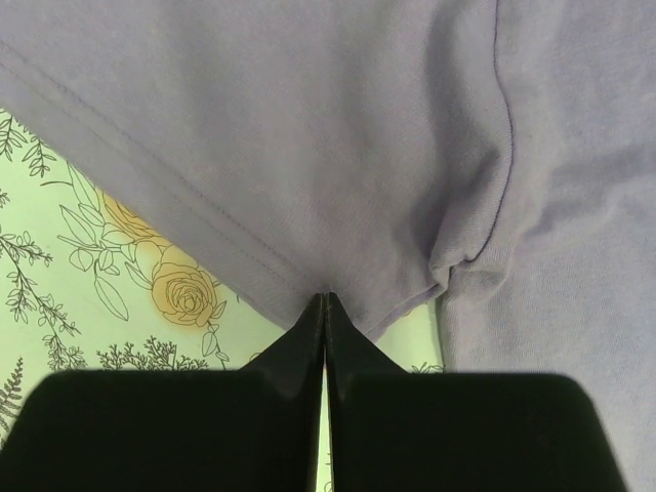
camera depth of the surface at [183, 365]	17 cm
the surface at [419, 131] range from camera	13 cm
depth to the surface at [463, 165]	13 cm
distance from the surface at [294, 139] to the surface at [419, 131]	4 cm
camera range to the surface at [403, 200]	14 cm
